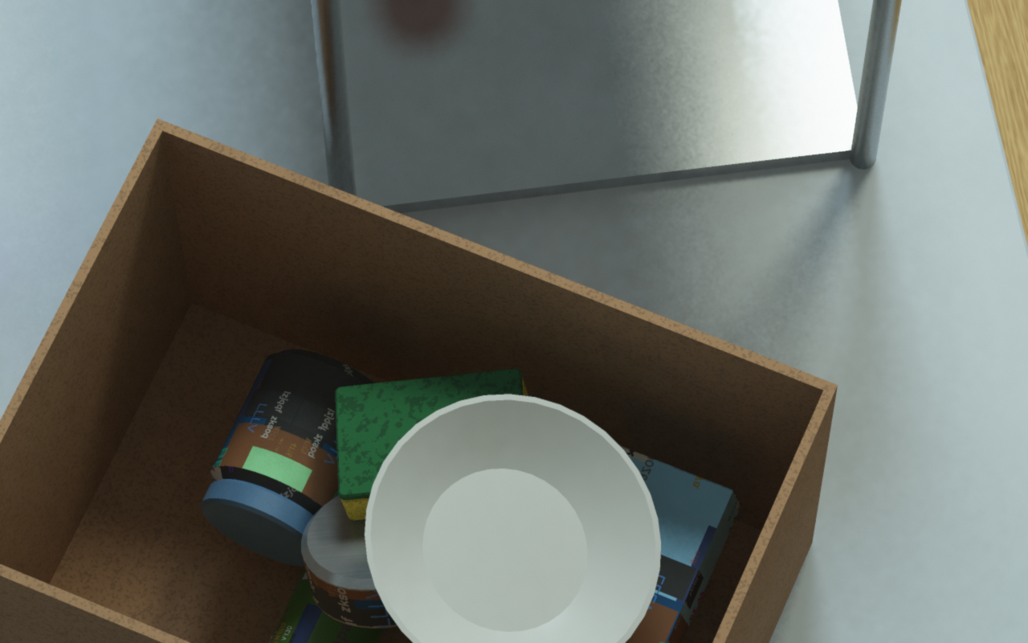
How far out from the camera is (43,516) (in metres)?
2.349

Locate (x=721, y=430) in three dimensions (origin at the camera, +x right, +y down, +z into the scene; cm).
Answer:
(11.0, 5.7, 232.5)

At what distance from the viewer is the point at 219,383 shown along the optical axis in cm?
246.3

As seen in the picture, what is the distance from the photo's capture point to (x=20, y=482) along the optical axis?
227.9cm

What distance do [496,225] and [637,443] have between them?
0.603ft

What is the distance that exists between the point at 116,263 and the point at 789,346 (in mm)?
405

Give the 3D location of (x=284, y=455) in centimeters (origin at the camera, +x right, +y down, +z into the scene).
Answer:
(-12.1, 7.1, 232.8)

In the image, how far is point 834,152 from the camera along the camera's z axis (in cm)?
251.1

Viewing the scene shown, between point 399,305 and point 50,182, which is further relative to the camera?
point 50,182

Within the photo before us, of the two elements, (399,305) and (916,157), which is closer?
(399,305)

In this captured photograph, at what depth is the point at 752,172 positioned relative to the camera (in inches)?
99.16

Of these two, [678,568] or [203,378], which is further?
[203,378]

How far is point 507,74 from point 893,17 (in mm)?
274

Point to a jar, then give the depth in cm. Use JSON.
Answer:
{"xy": [280, 455], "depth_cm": 232.8}

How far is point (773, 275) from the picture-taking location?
2.492 metres

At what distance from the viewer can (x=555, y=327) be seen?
2.297m

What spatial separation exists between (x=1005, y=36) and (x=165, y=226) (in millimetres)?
1187

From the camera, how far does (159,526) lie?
7.967 ft
